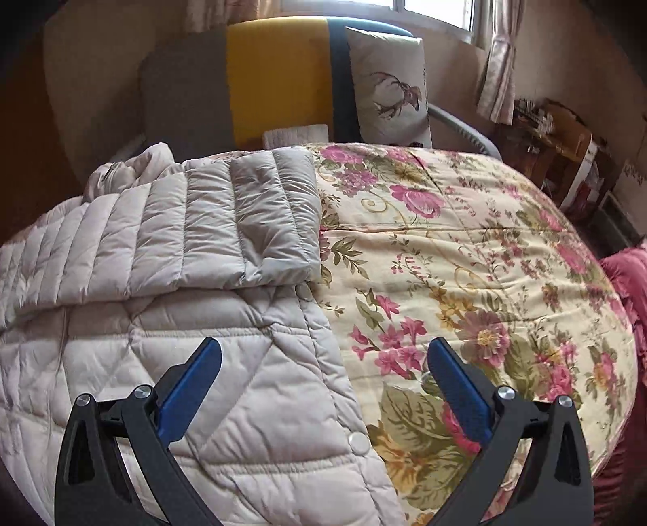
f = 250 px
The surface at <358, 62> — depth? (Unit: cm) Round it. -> roughly 65 cm
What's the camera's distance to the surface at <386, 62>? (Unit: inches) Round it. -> roughly 25 in
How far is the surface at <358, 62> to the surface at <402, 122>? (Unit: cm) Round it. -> roughly 28 cm
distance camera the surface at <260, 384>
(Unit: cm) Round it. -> roughly 13 cm
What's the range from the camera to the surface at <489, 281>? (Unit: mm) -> roughly 215 mm
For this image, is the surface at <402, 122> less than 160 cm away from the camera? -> yes
